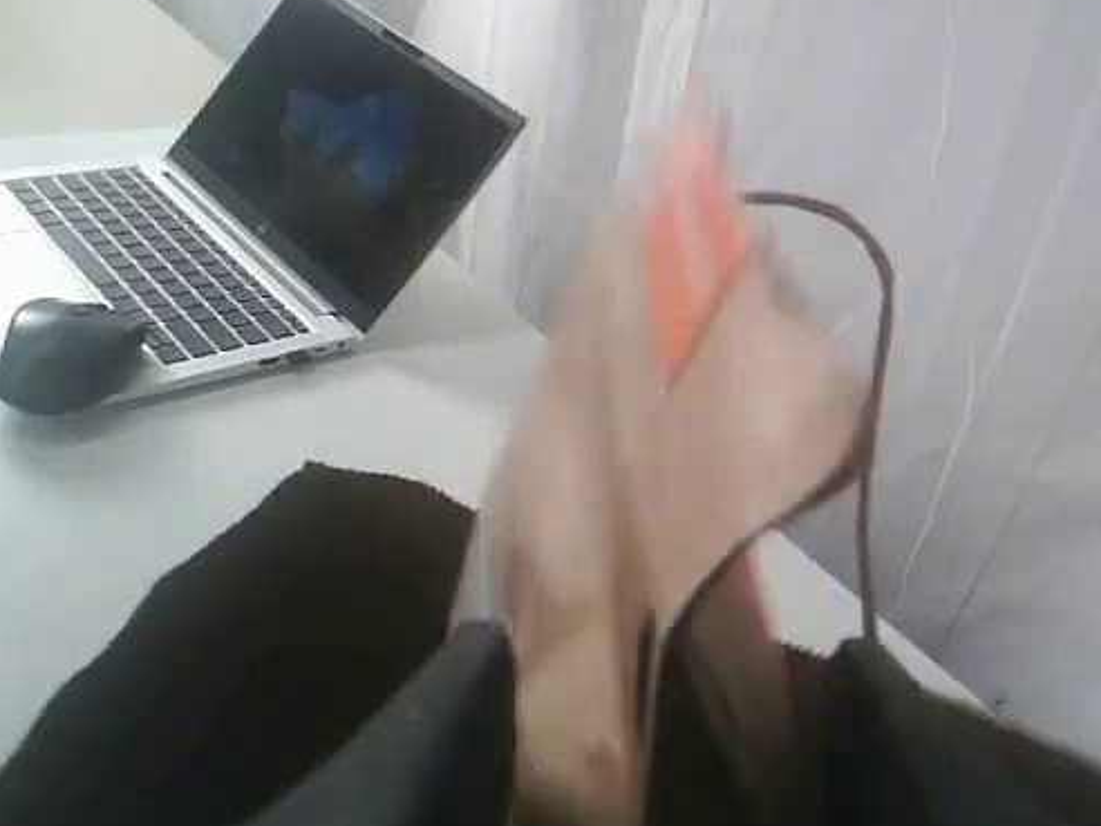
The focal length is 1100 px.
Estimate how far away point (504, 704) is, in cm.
10.6
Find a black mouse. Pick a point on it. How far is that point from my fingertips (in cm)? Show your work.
Where the fingertips would meet: at (665, 709), depth ≈ 12.0 cm
Black mouse: at (70, 354), depth ≈ 67.1 cm
Ahead = object depth - fingertip depth = 67.1 - 12.0 = 55.1 cm
Right of the fingertips ≈ -36.1 cm
Down from the fingertips ≈ -6.9 cm
Total distance = √(ahead² + right² + down²) = √(55.1² + (-36.1)² + (-6.9)²) = 66.2 cm
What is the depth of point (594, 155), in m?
0.940
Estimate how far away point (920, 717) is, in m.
0.096
